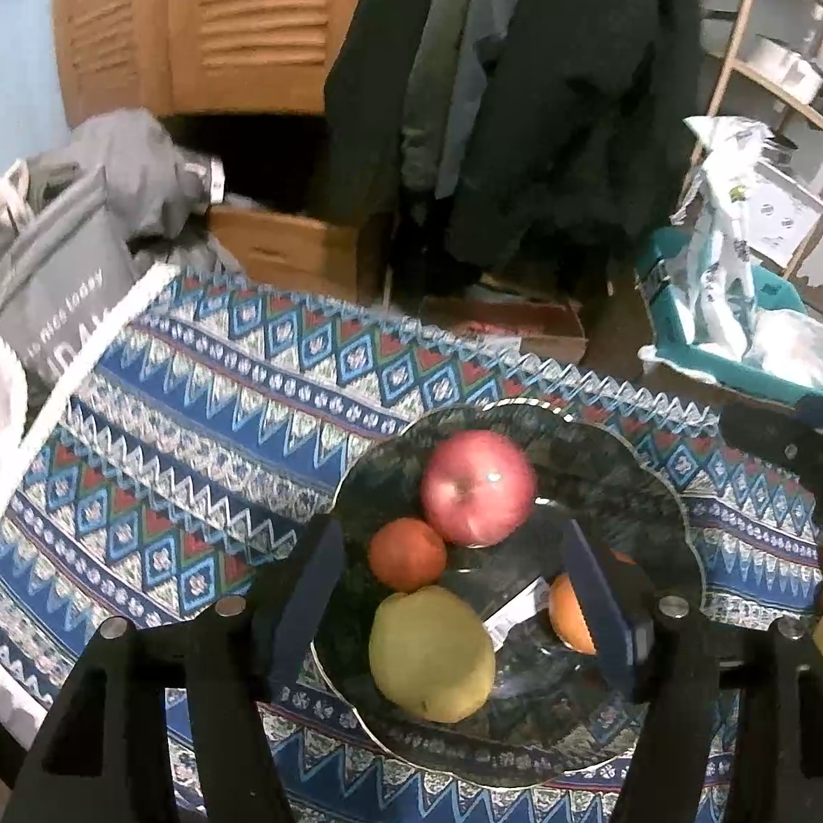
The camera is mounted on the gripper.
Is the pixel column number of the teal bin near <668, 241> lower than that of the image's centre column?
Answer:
no
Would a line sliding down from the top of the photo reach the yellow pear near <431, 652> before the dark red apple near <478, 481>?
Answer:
no
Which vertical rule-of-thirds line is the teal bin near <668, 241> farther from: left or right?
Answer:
left
